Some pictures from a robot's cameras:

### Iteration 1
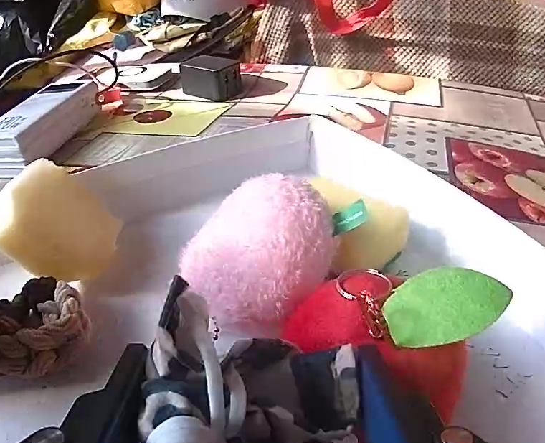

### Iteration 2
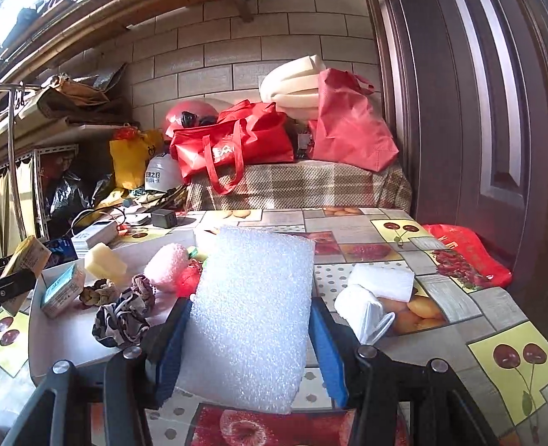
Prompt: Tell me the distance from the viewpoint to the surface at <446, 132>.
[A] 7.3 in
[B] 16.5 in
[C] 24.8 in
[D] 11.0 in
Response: [C]

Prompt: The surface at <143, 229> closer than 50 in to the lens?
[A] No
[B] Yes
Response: [B]

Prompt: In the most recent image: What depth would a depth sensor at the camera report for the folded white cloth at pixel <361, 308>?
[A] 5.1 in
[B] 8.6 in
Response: [B]

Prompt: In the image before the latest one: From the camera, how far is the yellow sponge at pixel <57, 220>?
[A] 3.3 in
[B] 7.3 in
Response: [B]

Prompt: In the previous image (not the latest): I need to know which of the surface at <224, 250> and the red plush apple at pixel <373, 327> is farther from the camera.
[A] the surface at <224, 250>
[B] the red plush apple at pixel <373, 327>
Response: [A]

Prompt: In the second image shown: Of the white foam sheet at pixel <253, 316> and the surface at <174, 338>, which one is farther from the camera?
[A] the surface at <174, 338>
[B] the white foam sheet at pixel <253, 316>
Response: [B]

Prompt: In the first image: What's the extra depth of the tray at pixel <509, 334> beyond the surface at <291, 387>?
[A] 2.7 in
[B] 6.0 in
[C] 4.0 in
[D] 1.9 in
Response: [A]

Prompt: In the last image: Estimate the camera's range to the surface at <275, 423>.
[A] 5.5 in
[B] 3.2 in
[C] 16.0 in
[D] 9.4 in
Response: [A]

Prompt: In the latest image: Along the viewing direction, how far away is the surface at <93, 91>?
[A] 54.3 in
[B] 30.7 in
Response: [B]

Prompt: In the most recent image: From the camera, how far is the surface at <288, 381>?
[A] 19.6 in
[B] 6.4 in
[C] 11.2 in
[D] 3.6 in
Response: [D]

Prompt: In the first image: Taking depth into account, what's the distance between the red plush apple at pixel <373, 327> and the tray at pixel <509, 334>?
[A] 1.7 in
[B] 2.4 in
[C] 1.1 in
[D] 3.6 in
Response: [D]

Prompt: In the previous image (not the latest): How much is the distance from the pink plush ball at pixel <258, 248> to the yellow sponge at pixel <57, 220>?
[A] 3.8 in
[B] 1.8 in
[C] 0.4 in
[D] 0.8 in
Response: [A]

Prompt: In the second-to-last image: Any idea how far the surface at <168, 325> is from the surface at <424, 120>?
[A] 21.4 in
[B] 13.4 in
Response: [B]

